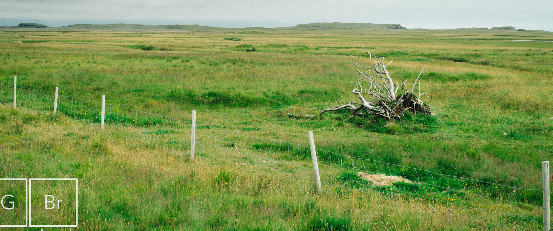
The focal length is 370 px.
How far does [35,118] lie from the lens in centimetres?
1279

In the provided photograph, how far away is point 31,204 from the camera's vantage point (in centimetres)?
516

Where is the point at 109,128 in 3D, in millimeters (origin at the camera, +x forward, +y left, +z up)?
(12285, 5414, -423)

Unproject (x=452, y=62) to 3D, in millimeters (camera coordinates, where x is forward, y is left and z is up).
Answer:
(39793, -19044, 5708)

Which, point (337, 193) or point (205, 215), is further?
point (337, 193)

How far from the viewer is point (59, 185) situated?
6.05 meters

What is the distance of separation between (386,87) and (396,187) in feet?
31.6

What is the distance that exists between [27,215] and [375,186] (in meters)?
6.13

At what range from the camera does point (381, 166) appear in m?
9.87

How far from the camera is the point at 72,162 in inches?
305

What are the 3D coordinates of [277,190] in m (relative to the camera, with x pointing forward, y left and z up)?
(6.32, -0.03, -1.28)

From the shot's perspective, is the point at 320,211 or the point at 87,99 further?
the point at 87,99

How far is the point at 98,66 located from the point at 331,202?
29.2 m

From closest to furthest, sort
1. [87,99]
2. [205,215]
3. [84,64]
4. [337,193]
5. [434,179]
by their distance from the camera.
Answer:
[205,215]
[337,193]
[434,179]
[87,99]
[84,64]

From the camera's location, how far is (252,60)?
122 ft

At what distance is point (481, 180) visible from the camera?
8.52m

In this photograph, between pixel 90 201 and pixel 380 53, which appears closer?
pixel 90 201

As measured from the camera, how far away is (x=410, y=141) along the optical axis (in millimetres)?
12258

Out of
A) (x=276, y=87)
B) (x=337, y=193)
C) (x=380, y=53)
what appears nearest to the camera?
(x=337, y=193)

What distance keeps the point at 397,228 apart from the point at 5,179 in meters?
5.80

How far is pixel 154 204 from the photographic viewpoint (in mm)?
5465

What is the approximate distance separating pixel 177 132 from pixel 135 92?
8659 millimetres

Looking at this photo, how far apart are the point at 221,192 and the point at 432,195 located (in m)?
4.44
